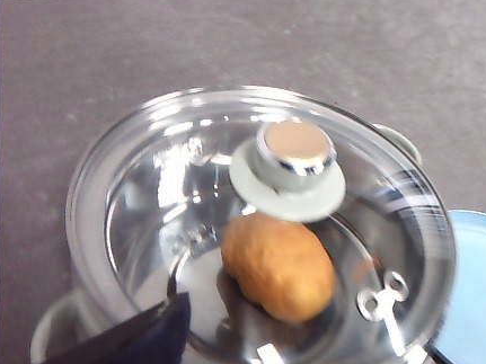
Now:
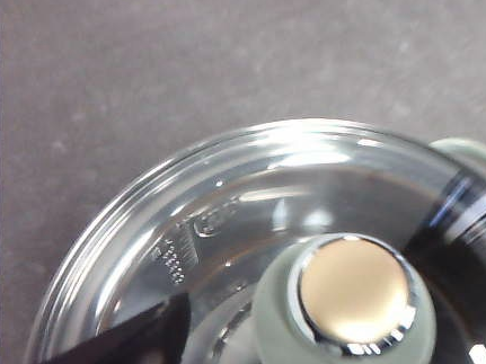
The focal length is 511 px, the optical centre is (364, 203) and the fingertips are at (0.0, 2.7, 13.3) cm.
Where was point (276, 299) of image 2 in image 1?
[247, 157]
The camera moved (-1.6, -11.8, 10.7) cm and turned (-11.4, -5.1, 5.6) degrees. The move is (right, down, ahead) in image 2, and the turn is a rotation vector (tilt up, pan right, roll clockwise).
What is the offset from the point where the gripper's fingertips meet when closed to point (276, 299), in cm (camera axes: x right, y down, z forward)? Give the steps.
Same point in image 1: (247, 157)
Lens distortion: small
With the camera's turn undone = (247, 157) rotated by (11.4, 5.1, -5.6) degrees = (282, 63)
Parallax in y = 63 − 299 = -236 px
Pixels from centre = 63 − 203 = -140 px
Depth = (focal length × move down − pixels from centre × move ahead) / parallax = (511 × (-11.8) − (-140) × 10.7) / (-236) = (-6029.8 − (-1498)) / (-236) = -4531.8 / (-236) = 19.2 cm
Right of the camera = (x − centre x) × depth / focal length = (276 − 364) × 19.2 / 511 = -3.3 cm
Down from the camera = (y − centre y) × depth / focal length = (299 − 203) × 19.2 / 511 = 3.6 cm
From the fingertips = (right, down, depth) − fingertips = (-3.3, 3.6, 19.2) − (0.0, 2.7, 13.3) = (-3.3, 0.9, 5.9) cm
Between the fingers? no
